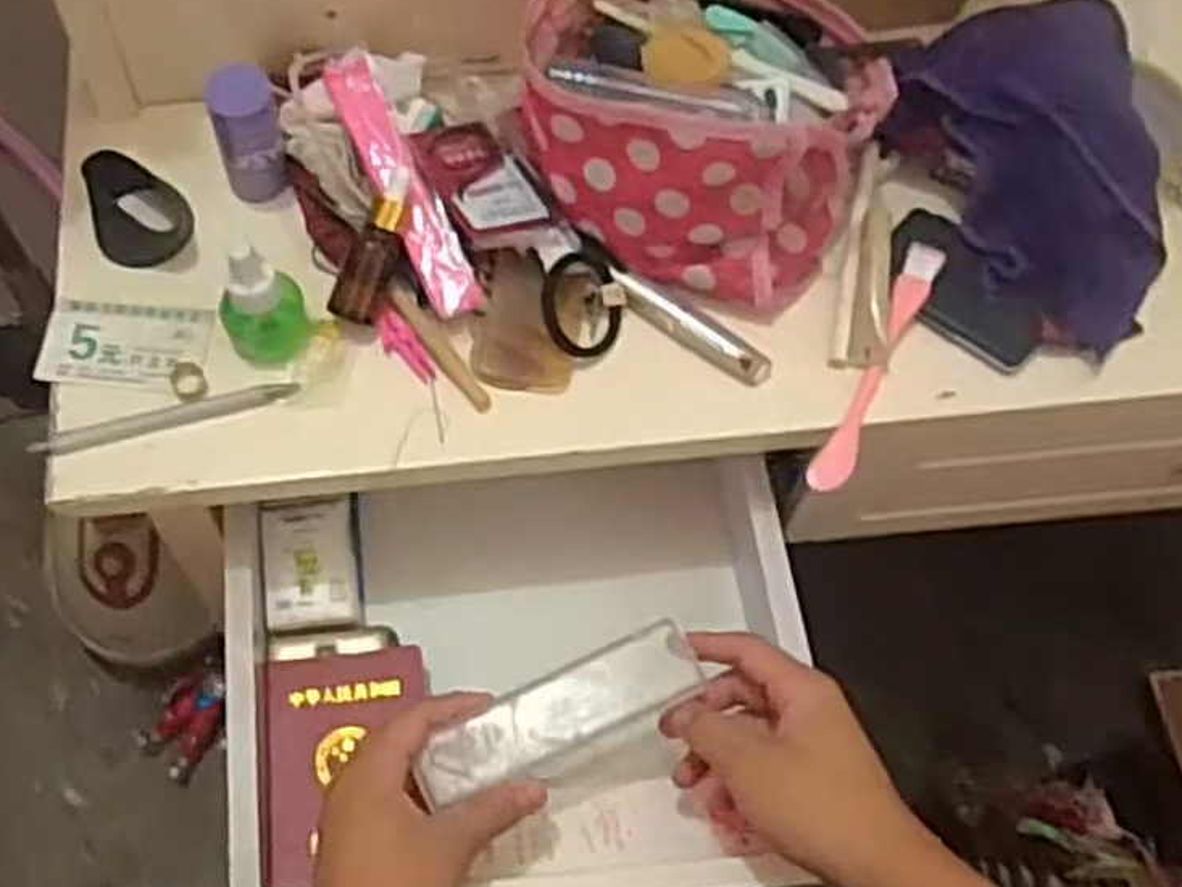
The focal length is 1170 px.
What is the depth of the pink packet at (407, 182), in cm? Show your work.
Edge pixels: (336, 58), (466, 316)
Real span parallel to the image plane ≈ 15.4 cm
Span in pixels = √((466 - 336)² + (316 - 58)²) = 289 px
Depth = focal length · real span / span in pixels = 1170 · 15.4 / 289 = 62.3 cm
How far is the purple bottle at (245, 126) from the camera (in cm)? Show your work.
Edge pixels: (231, 64), (264, 206)
Real span parallel to the image plane ≈ 7.9 cm
Span in pixels = √((264 - 231)² + (206 - 64)²) = 146 px
Depth = focal length · real span / span in pixels = 1170 · 7.9 / 146 = 63.3 cm
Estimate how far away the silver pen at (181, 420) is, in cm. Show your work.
Edge pixels: (28, 451), (300, 386)
Real span parallel to the image plane ≈ 14.5 cm
Span in pixels = √((300 - 28)² + (451 - 386)²) = 280 px
Depth = focal length · real span / span in pixels = 1170 · 14.5 / 280 = 60.6 cm
